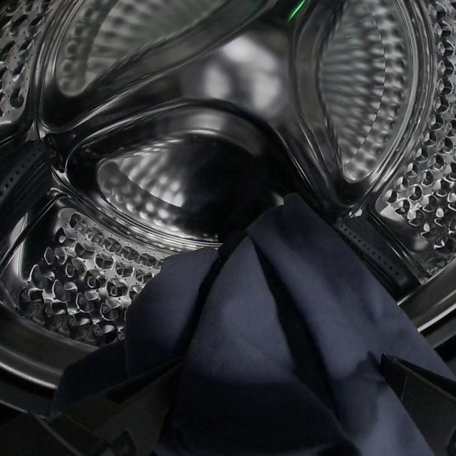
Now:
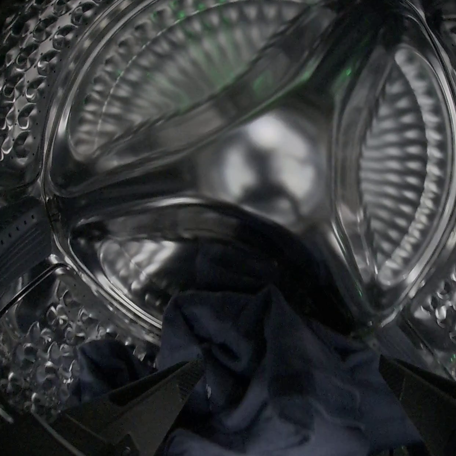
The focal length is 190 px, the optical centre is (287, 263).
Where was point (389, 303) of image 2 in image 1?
[356, 197]
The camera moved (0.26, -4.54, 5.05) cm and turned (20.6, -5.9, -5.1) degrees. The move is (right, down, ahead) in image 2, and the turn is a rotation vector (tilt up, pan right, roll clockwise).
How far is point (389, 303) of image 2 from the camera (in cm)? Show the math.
Same point in image 1: (356, 197)
Lens distortion: too large to triangulate
Depth by eye ≈ 25.2 cm
